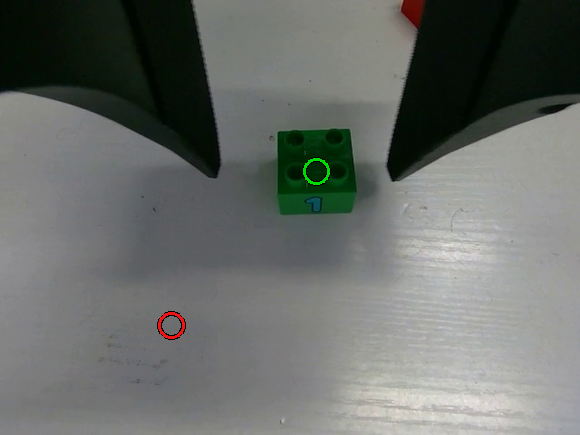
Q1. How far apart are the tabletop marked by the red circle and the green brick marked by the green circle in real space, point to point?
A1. 3.3 inches

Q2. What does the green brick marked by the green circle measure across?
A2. 1.2 inches

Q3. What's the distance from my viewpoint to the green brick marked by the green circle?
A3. 5.6 inches

